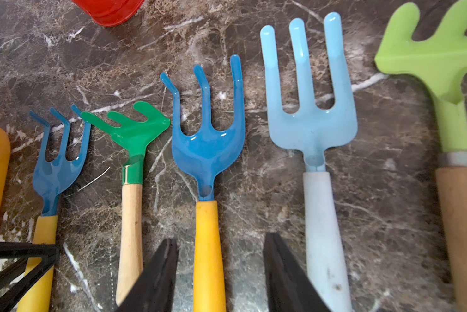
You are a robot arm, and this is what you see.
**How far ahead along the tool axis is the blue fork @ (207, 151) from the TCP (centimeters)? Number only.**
10

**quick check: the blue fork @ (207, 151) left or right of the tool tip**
left

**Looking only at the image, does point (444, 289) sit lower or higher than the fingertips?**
lower

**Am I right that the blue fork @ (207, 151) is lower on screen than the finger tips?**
no

